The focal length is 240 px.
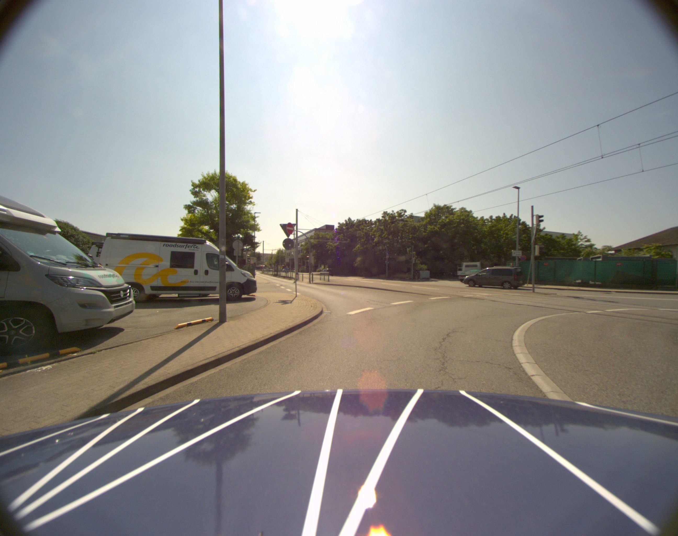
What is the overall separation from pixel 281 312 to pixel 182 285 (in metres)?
4.27

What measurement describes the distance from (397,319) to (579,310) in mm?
7965

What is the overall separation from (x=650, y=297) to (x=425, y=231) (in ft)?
80.4

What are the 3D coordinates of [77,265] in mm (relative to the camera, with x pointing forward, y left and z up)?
(5014, 5539, 104)

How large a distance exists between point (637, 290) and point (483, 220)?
23.7 metres

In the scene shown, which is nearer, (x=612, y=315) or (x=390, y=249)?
(x=612, y=315)

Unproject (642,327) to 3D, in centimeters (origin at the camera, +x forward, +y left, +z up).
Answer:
(701, -888, -168)

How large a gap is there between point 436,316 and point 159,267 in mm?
10545

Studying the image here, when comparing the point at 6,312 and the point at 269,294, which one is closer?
the point at 6,312

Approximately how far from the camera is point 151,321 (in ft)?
21.3

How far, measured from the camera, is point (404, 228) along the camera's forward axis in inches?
1406

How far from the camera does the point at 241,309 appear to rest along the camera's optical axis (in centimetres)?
871

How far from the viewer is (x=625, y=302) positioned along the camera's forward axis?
11.9 meters

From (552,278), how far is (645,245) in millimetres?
24945

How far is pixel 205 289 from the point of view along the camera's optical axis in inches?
377

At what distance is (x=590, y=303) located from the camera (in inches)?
457

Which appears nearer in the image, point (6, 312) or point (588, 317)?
point (6, 312)

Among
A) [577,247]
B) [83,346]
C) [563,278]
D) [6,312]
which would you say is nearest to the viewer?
[6,312]

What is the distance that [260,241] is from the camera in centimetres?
3275

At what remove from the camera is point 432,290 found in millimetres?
17694

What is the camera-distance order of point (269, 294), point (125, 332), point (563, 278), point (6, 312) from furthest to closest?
point (563, 278) → point (269, 294) → point (125, 332) → point (6, 312)

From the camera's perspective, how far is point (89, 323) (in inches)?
158

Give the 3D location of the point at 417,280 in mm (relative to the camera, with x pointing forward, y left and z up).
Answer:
(32822, -10598, -1399)
